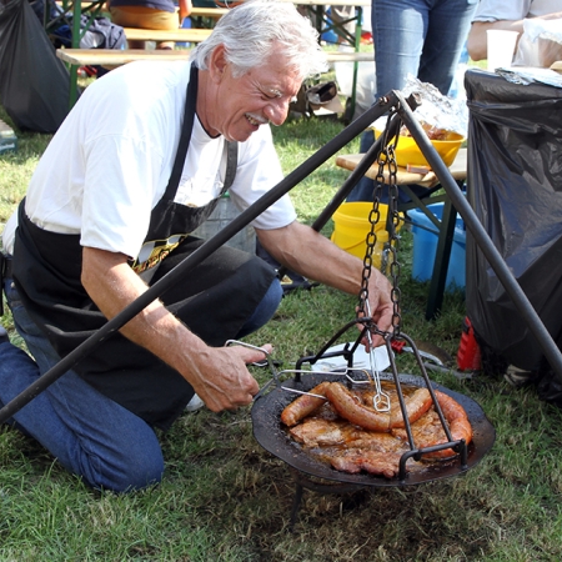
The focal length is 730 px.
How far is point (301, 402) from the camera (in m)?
2.305
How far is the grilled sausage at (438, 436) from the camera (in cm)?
222.3
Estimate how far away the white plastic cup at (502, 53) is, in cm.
343.6
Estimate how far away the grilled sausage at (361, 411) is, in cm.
220.7
